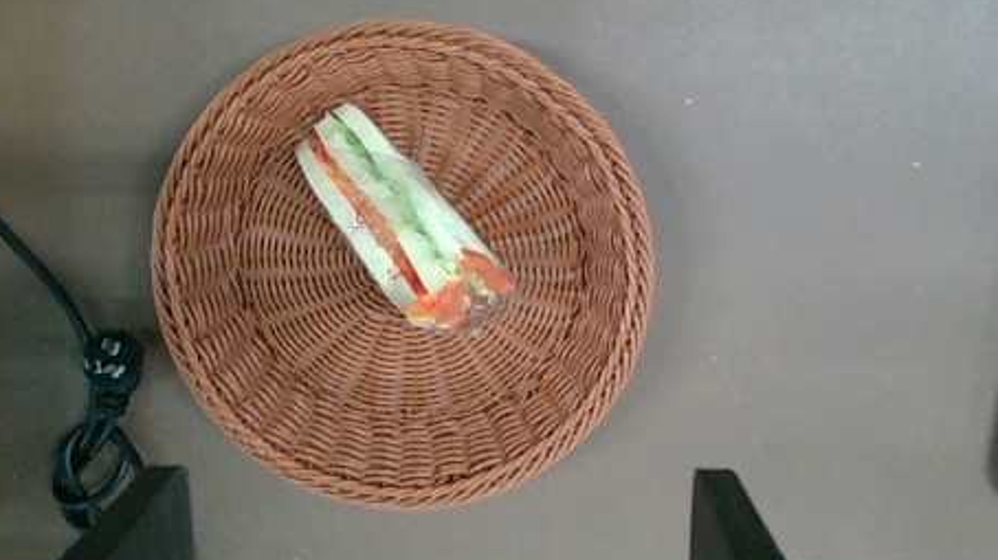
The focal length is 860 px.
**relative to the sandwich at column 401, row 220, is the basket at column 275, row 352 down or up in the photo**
down

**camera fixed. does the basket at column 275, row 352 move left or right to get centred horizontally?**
right

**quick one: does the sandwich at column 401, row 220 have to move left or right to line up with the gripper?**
right

